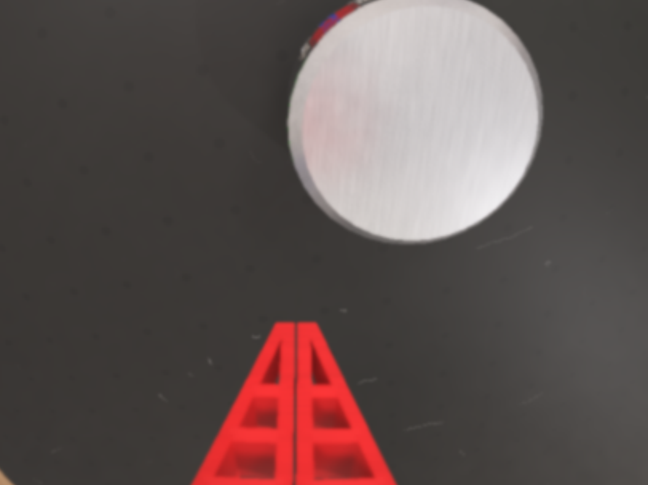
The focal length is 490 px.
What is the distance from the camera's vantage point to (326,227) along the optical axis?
0.655 feet

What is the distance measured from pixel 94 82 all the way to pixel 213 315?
0.379ft

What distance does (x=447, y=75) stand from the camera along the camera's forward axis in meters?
0.14

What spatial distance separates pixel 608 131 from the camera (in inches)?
7.33

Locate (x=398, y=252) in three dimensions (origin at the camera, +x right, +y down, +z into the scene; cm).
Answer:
(3.2, 0.5, 20.9)

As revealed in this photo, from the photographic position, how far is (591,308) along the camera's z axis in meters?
0.24

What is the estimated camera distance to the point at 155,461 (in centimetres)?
28.2

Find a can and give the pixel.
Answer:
[412,115]

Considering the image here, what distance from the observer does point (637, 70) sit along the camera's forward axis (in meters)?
0.17

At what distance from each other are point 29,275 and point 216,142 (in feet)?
0.38

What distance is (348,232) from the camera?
202 mm

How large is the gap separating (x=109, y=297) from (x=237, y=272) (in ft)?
0.21

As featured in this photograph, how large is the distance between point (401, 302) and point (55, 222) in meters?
0.16

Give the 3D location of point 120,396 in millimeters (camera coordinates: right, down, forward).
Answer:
(-112, 87, 247)

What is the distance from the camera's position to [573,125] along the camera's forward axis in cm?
18.4
